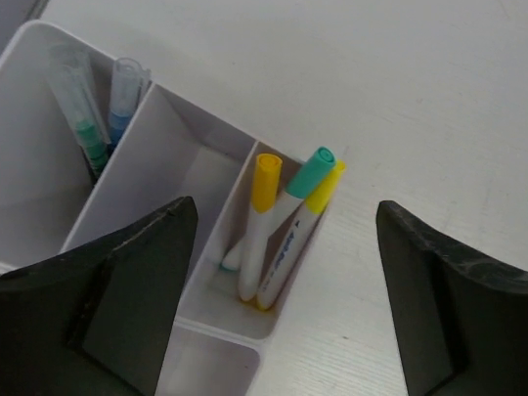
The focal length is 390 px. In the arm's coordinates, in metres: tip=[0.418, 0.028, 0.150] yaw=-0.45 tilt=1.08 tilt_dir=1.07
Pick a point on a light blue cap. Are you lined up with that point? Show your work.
Light blue cap: pixel (322, 161)
Where the gripper would land if lowered straight down: (280, 217)
Gap right in the picture ≈ 0.019 m
Gap up in the picture ≈ 0.025 m
Picture right, in the arm's axes = (cos(yaw), sin(yaw)) = (cos(-0.45), sin(-0.45)) = (0.900, -0.435)
Picture up, in the arm's axes = (-sin(yaw), cos(yaw)) = (0.435, 0.900)
Move = gap right × picture right + gap up × picture up = 0.019 × (0.900, -0.435) + 0.025 × (0.435, 0.900) = (0.028, 0.014) m
New position = tip + move = (0.418, 0.028) + (0.028, 0.014) = (0.446, 0.042) m
Length of the move = √(0.028² + 0.014²) = 0.031 m
Lined up (within 0.02 m)? 0.031 ≥ 0.02, so no
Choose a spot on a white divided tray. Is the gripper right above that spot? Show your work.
White divided tray: pixel (176, 151)
Where the gripper would land if lowered straight down: (280, 217)
Gap right in the picture ≈ -0.063 m
Gap up in the picture ≈ 0.042 m
Picture right, in the arm's axes = (cos(yaw), sin(yaw)) = (cos(-0.45), sin(-0.45)) = (0.900, -0.435)
Picture up, in the arm's axes = (-sin(yaw), cos(yaw)) = (0.435, 0.900)
Move = gap right × picture right + gap up × picture up = -0.063 × (0.900, -0.435) + 0.042 × (0.435, 0.900) = (-0.038, 0.065) m
New position = tip + move = (0.418, 0.028) + (-0.038, 0.065) = (0.380, 0.093) m
Length of the move = √((-0.038)² + 0.065²) = 0.075 m
Lined up (within 0.02 m)? 0.075 ≥ 0.02, so no
